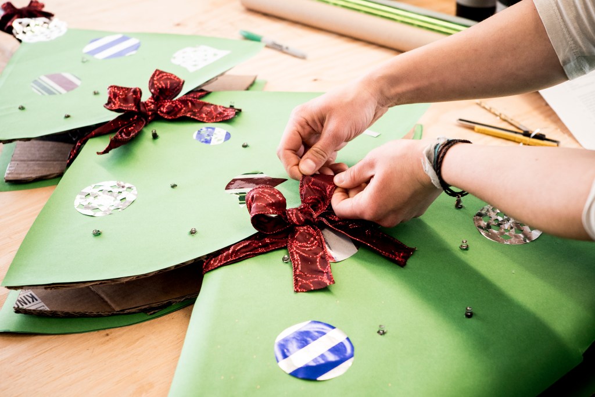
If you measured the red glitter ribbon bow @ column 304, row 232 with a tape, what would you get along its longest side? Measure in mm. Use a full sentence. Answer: Physically, the red glitter ribbon bow @ column 304, row 232 is about 206 millimetres in length.
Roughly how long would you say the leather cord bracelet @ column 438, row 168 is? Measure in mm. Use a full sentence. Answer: The physical length of the leather cord bracelet @ column 438, row 168 comes to roughly 63 millimetres.
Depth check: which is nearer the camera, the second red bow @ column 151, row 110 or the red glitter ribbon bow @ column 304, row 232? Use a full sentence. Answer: The second red bow @ column 151, row 110 and the red glitter ribbon bow @ column 304, row 232 differ in depth, and the closer of them is the red glitter ribbon bow.
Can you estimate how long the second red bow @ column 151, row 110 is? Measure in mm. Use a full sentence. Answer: The physical length of the second red bow @ column 151, row 110 comes to roughly 214 millimetres.
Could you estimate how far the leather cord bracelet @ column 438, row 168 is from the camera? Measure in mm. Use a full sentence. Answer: In camera coordinates, the leather cord bracelet @ column 438, row 168 has a depth of 671 millimetres.
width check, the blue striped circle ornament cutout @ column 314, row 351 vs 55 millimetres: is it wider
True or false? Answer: True
